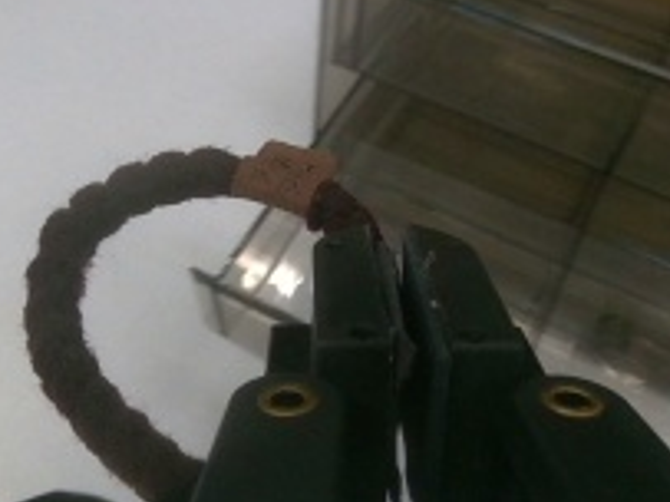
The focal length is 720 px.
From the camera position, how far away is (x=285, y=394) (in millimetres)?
74

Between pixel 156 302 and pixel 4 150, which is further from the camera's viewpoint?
pixel 4 150

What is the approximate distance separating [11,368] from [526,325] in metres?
0.162

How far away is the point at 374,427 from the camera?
0.263 feet

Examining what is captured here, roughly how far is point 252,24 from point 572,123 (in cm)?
18.4

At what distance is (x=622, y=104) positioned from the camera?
166 millimetres

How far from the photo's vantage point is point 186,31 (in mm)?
313

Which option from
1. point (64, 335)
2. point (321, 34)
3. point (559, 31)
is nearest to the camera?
point (64, 335)

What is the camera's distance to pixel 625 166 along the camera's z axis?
17.8 cm

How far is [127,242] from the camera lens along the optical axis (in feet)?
0.805

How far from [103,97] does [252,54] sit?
2.56 inches

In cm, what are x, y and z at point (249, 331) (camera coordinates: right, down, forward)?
(-2.1, 2.0, 17.8)

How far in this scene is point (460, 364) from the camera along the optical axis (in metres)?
0.076

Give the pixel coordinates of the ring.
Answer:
[47,335]

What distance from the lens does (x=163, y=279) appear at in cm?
23.8

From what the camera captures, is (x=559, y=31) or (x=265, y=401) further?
(x=559, y=31)

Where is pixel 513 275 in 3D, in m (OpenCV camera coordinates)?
(0.060, 0.008, 0.242)
